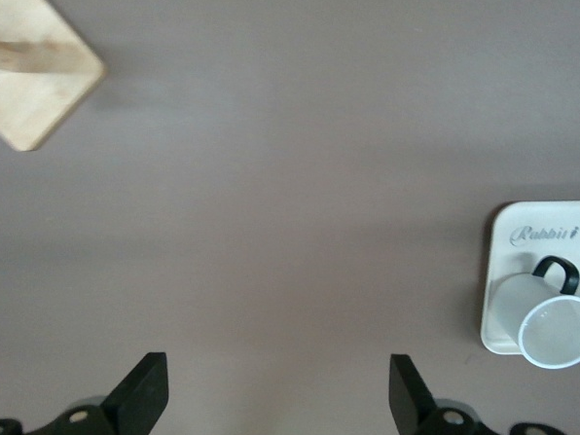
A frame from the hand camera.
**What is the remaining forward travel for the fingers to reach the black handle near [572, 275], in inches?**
The fingertips would draw level with the black handle near [572, 275] after a forward move of 10.7 inches.

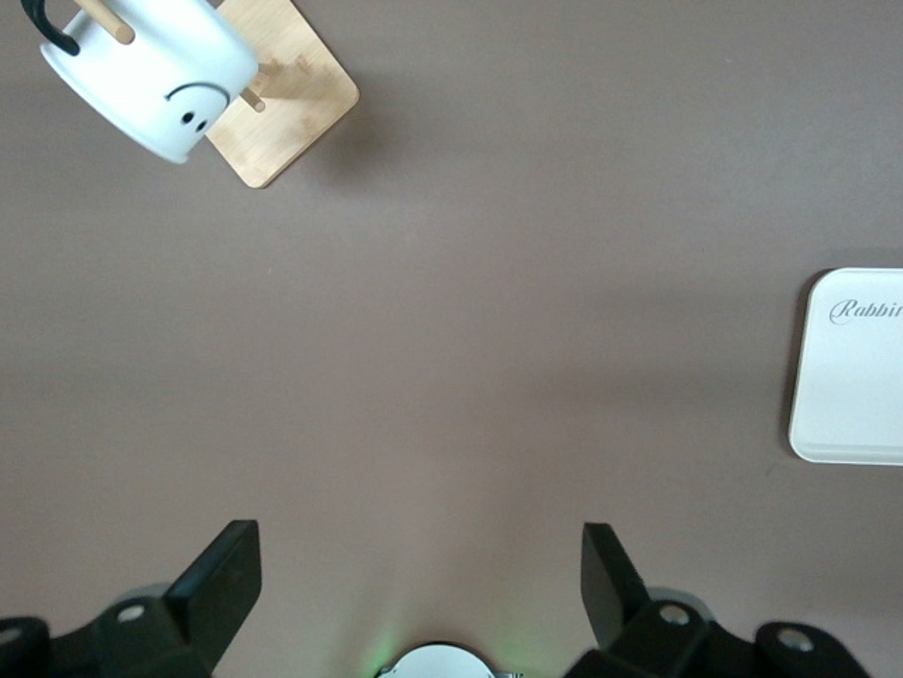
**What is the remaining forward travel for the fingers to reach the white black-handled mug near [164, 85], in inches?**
The fingertips would draw level with the white black-handled mug near [164, 85] after a forward move of 6.4 inches.

